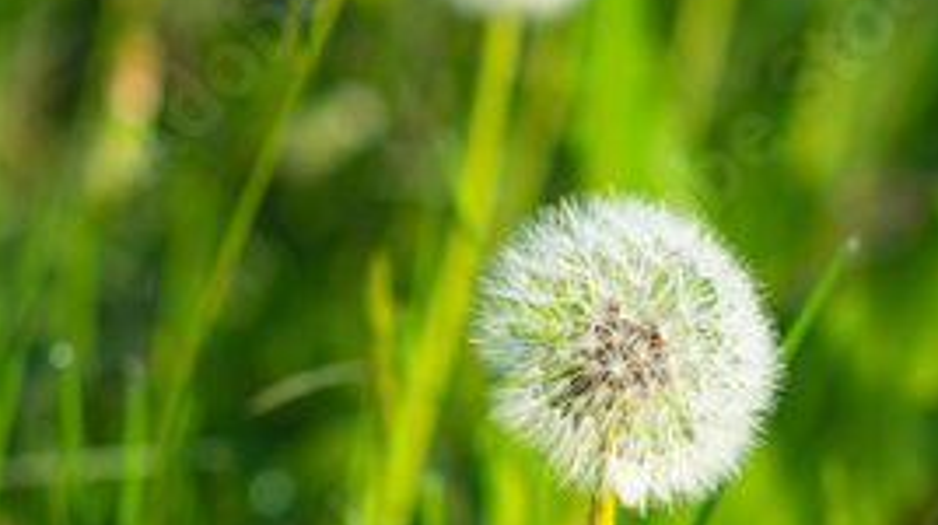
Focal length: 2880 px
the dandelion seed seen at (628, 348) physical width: 4.6 cm
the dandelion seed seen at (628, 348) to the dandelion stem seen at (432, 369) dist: 16.1 cm
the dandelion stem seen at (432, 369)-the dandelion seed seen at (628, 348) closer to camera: the dandelion seed
